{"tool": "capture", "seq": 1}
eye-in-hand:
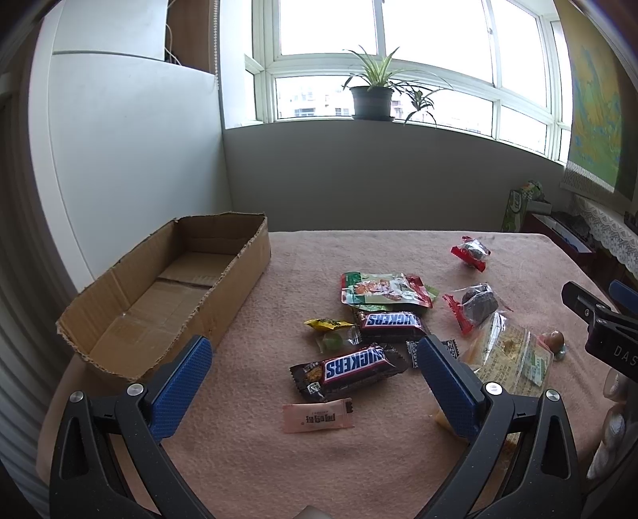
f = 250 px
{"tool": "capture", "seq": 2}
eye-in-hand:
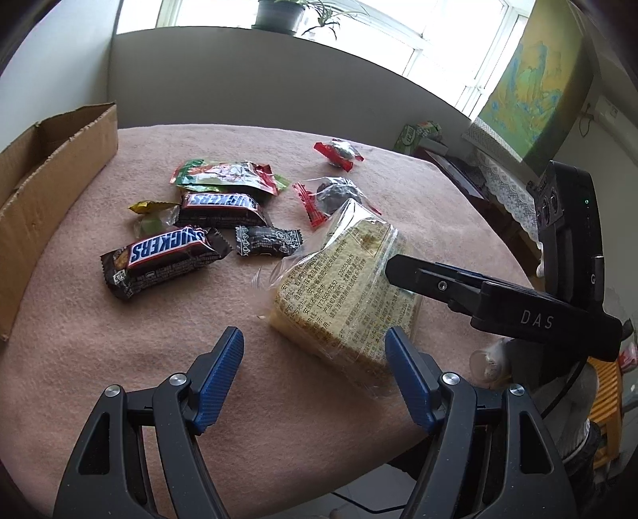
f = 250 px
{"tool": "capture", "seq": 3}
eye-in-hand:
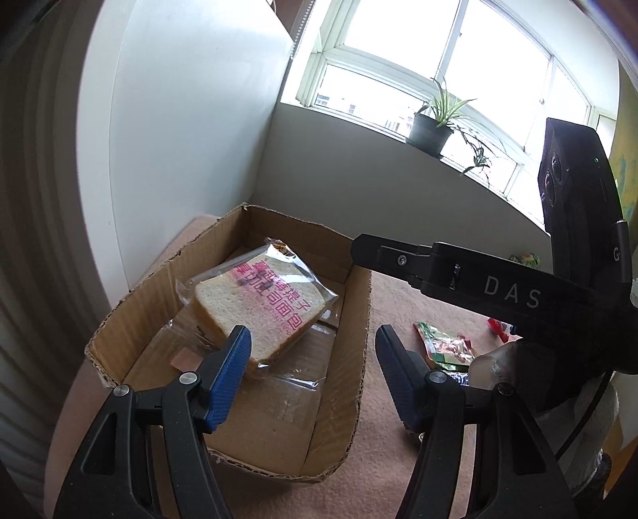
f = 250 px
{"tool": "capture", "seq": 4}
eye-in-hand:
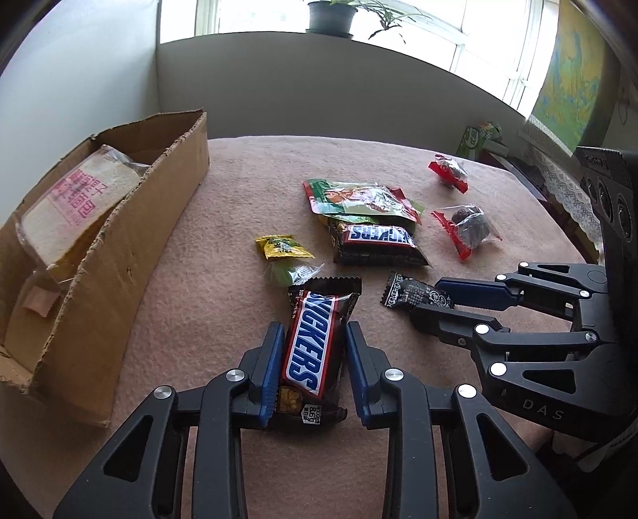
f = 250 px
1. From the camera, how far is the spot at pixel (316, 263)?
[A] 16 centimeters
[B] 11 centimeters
A
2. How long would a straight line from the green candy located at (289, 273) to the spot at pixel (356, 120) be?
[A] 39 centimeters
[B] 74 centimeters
B
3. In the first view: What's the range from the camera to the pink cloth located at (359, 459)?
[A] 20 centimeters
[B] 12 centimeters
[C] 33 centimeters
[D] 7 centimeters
B
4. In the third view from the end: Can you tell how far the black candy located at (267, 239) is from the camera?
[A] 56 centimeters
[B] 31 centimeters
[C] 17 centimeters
C
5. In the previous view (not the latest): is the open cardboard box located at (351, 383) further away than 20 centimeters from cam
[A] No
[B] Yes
A
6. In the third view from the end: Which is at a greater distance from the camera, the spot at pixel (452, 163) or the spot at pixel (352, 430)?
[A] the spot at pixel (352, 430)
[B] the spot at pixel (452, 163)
B
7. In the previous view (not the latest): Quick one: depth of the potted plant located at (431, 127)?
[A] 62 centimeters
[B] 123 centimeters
A
